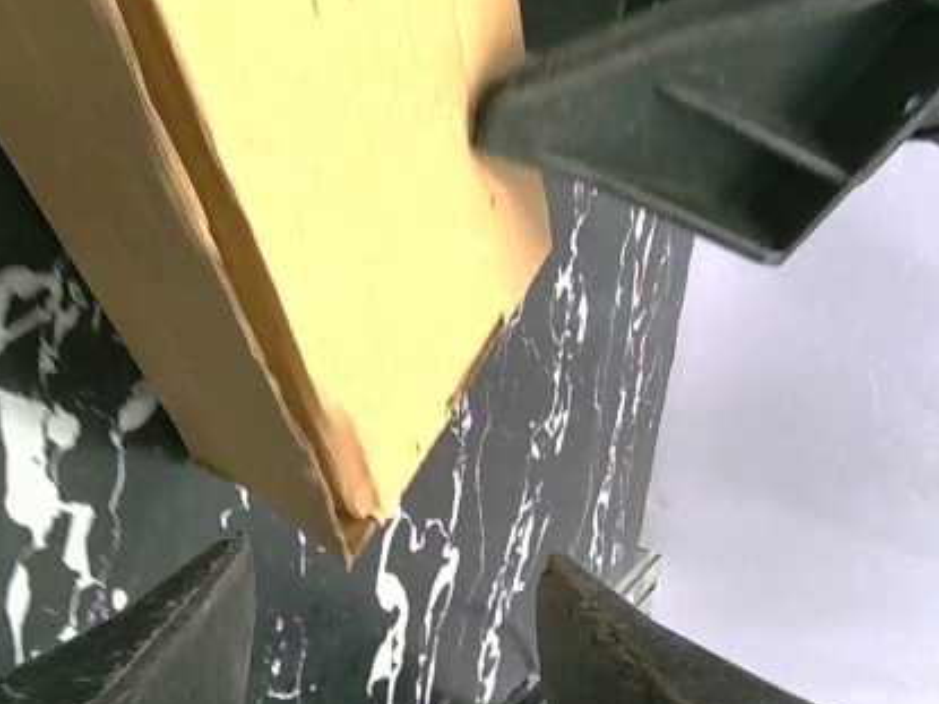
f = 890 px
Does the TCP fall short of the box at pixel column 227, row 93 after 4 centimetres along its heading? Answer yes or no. no
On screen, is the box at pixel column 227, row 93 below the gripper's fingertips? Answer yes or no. no
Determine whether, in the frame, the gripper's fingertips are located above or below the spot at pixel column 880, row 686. above
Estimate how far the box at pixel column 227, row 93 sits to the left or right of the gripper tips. left 2.0 centimetres
